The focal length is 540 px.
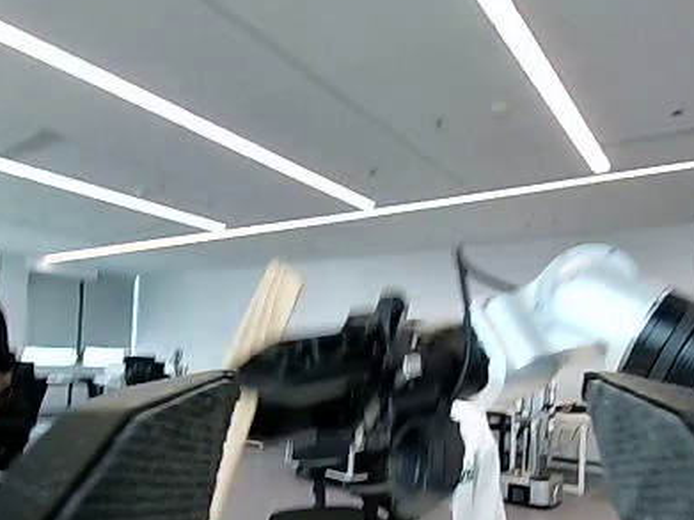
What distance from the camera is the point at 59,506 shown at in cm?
5.6

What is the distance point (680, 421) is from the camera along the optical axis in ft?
0.203

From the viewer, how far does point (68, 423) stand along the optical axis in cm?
7.0

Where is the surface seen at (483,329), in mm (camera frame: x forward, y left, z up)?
(325, -85, -43)

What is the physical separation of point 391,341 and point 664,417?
220 mm

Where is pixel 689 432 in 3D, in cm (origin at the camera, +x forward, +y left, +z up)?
(6.0, -4.2, -2.1)

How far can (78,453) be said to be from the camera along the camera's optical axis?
6.2 centimetres

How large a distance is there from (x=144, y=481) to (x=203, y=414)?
1.7 centimetres

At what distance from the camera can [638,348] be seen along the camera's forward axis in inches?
10.84

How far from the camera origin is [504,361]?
1.030ft

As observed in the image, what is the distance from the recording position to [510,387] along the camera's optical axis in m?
0.321

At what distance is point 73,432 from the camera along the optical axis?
6.8 cm

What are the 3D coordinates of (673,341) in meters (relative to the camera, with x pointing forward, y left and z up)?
(0.267, -0.173, -0.042)

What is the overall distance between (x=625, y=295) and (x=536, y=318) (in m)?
0.052

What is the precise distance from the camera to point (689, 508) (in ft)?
0.189
